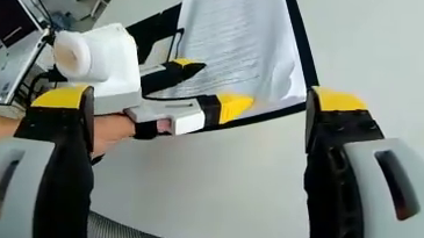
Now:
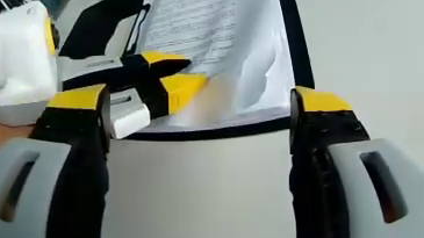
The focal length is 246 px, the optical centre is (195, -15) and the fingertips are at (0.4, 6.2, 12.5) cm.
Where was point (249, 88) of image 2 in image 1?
[276, 86]
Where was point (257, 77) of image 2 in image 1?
[283, 79]
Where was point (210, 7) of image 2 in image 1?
[237, 29]
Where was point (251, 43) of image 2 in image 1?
[277, 56]
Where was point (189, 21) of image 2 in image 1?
[221, 40]
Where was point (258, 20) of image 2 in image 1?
[280, 39]
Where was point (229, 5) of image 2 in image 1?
[253, 27]
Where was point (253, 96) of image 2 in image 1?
[280, 91]
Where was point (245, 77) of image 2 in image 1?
[273, 79]
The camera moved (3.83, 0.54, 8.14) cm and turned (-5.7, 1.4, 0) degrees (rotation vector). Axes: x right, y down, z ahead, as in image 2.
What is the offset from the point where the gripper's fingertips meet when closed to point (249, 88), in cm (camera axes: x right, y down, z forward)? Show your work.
Match in image 1: (276, 86)
Lens distortion: too large to triangulate
Estimated depth ≈ 17.6 cm
Right of the camera ≈ 4.2 cm
Down from the camera ≈ 8.0 cm
From the fingertips = (right, down, depth) - fingertips = (4.2, 8.0, 17.6) - (0.4, 6.2, 12.5) = (3.8, 1.8, 5.1) cm
Would closing now pinch that exact spot? no
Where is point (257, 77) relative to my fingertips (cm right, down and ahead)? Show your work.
Match in image 1: (283, 79)
Lens distortion: too large to triangulate
Estimated depth ≈ 18.0 cm
Right of the camera ≈ 4.9 cm
Down from the camera ≈ 7.2 cm
From the fingertips = (right, down, depth) - fingertips = (4.9, 7.2, 18.0) - (0.4, 6.2, 12.5) = (4.5, 1.0, 5.5) cm
Would closing now pinch that exact spot? no
